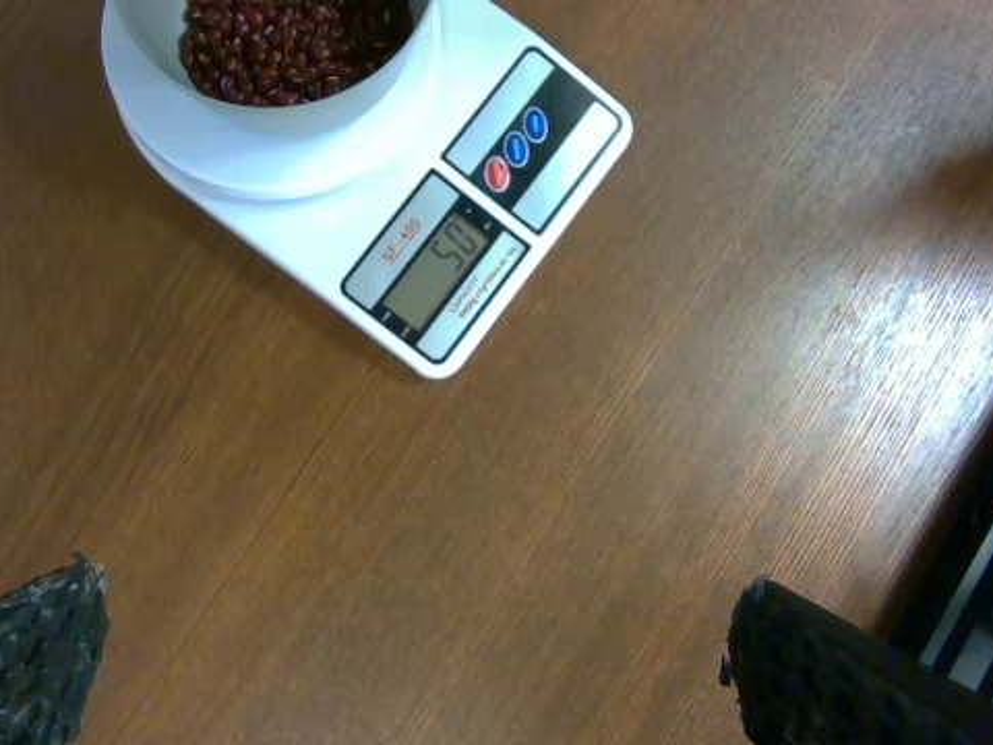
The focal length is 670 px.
Distance from the end of the fingers to the scale located at (x=408, y=207), please. around 22.4 cm
distance gripper fingertips→the display located at (x=458, y=245)? around 21.9 cm
